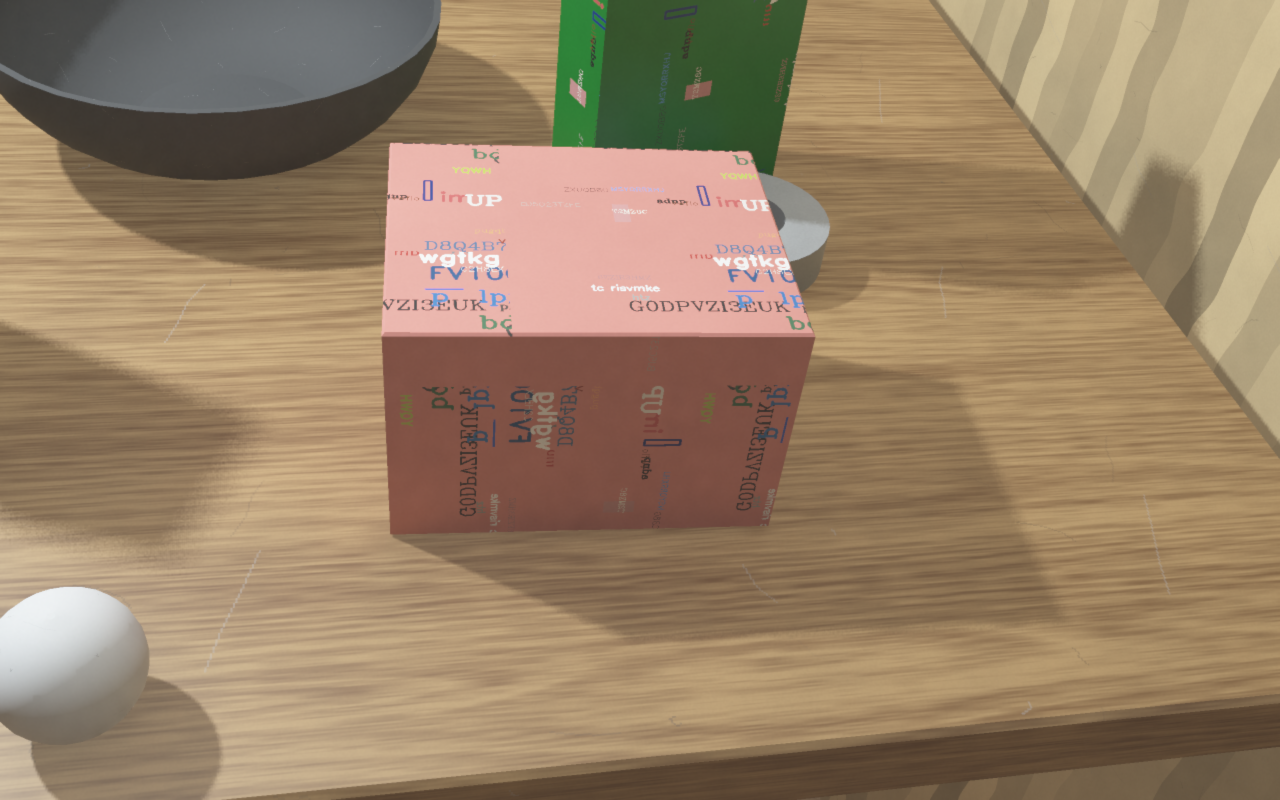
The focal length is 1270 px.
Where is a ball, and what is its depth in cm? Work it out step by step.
Pixel: (69, 665)
Edge pixels: (75, 587), (75, 742)
Span in pixels = 742 − 587 = 155 px
Physical span ≈ 3.8 cm
Depth = focal length × physical span ÷ span in pixels = 1270 × 3.8 ÷ 155 = 31.1 cm
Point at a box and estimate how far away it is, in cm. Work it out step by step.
Pixel: (585, 340)
Edge pixels: (382, 339), (814, 339)
Span in pixels = 814 − 382 = 432 px
Physical span ≈ 12.1 cm
Depth = focal length × physical span ÷ span in pixels = 1270 × 12.1 ÷ 432 = 35.6 cm
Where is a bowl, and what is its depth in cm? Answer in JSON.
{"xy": [211, 75], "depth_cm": 58.6}
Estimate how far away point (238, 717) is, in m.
0.342
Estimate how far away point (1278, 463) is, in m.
0.464
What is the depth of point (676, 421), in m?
0.377
